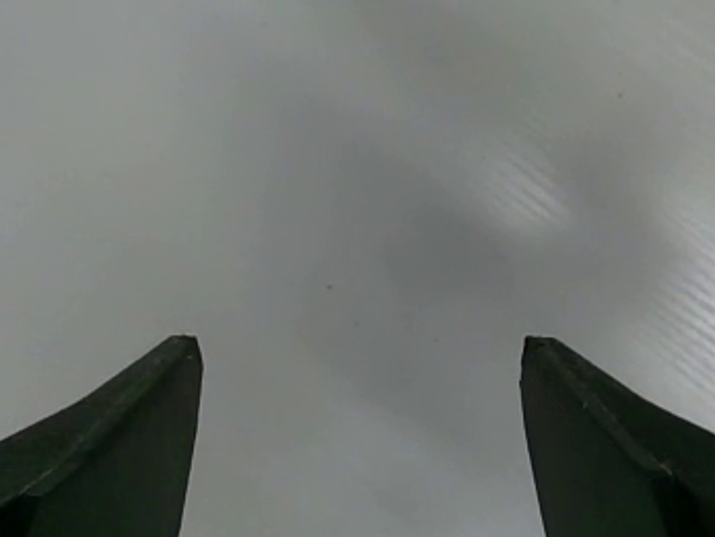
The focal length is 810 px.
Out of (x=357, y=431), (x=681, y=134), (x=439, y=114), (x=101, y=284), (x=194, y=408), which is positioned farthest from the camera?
(x=101, y=284)

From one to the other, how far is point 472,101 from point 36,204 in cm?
19.5

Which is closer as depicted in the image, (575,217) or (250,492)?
(575,217)

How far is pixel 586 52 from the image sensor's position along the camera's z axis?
28.8 centimetres

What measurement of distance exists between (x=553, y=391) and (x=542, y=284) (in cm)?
18.0

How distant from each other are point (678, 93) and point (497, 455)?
149mm

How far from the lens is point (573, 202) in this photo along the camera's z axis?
295 millimetres

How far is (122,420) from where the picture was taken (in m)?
0.10

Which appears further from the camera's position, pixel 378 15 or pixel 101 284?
pixel 101 284

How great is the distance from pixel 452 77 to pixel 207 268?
0.414 feet

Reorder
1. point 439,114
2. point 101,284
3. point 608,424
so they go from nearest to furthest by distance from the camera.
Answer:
point 608,424
point 439,114
point 101,284

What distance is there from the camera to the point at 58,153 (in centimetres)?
35.1

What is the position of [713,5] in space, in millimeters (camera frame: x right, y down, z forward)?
(124, -92, 275)

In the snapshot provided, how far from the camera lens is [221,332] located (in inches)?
13.29

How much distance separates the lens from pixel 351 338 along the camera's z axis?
32.3cm

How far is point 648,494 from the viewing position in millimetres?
83

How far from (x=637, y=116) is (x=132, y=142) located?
202 millimetres

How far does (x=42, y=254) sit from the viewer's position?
0.36m

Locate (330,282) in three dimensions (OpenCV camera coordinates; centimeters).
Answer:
(-1.0, 0.5, 32.3)

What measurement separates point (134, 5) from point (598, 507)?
298mm

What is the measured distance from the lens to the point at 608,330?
0.30 meters

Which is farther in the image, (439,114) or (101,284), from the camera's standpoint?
(101,284)

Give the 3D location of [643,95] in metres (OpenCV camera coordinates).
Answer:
(0.102, -0.062, 0.284)
